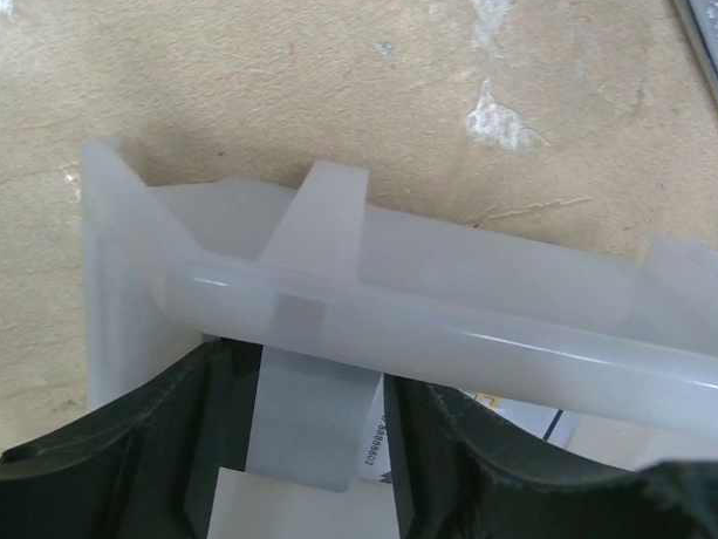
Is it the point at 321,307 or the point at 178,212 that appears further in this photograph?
the point at 178,212

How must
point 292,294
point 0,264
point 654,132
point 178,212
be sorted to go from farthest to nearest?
1. point 654,132
2. point 0,264
3. point 178,212
4. point 292,294

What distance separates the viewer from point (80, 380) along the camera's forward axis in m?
0.158

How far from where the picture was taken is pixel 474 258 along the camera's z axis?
141 millimetres

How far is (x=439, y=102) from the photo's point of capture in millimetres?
146

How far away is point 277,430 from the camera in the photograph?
0.127 m

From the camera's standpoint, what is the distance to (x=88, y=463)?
6.1 centimetres

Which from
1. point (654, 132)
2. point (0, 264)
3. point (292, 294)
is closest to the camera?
point (292, 294)

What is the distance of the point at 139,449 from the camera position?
74mm

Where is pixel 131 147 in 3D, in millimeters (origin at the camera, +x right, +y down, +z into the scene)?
(-61, -33, 131)

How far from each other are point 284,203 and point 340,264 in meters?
0.038

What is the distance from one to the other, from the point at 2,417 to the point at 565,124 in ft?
0.663

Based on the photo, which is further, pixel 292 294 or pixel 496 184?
pixel 496 184

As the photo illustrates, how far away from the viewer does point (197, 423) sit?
10.5 centimetres

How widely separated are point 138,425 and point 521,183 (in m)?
0.132

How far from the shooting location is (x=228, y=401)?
12.4 cm

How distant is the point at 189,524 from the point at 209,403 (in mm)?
25

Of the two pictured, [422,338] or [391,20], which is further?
[391,20]

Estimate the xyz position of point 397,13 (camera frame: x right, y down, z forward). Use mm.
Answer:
(10, -67, 132)

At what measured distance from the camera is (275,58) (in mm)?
130

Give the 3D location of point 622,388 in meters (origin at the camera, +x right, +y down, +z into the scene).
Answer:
(0.052, 0.023, 0.102)

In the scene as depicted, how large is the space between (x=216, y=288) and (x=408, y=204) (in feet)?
0.265

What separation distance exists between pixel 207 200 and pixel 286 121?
3.2 cm
